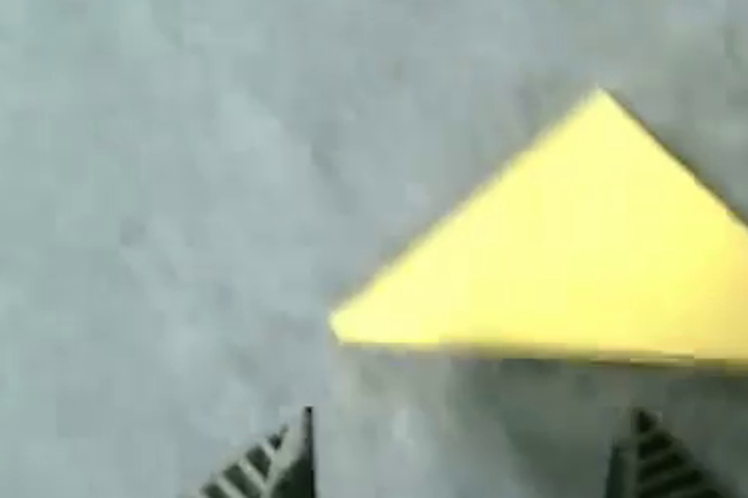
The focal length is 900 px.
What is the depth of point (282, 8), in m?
0.187
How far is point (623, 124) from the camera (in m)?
0.144
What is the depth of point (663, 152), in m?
0.141
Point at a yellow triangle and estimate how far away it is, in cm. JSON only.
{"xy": [617, 251], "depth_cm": 13.9}
